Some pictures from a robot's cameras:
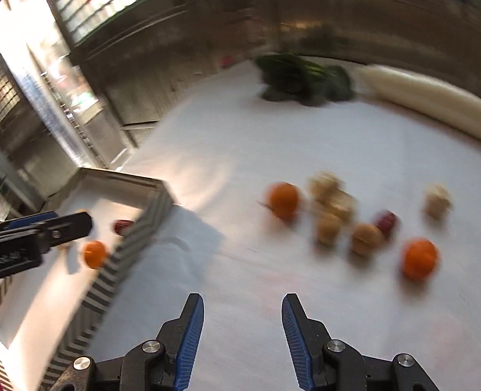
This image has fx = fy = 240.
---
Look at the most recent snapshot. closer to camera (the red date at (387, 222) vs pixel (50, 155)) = the red date at (387, 222)
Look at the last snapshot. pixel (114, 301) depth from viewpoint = 19.5 centimetres
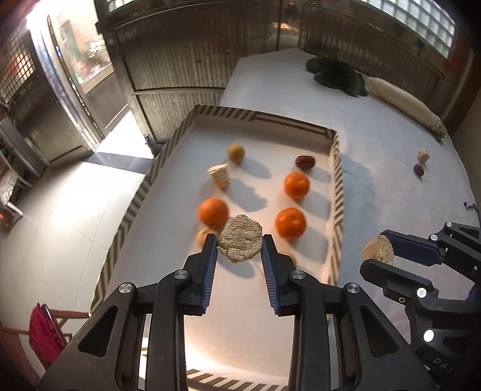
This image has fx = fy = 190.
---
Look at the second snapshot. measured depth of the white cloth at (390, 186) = 22.8 centimetres
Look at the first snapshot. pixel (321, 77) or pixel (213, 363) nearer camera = pixel (213, 363)
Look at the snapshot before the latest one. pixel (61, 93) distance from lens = 131.2 centimetres
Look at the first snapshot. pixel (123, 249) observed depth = 20.2 centimetres
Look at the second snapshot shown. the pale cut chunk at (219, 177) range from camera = 20.9 centimetres
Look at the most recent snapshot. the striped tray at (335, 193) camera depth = 20.1 centimetres
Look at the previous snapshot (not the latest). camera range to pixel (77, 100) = 149.5 centimetres
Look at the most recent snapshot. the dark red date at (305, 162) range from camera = 22.8 centimetres
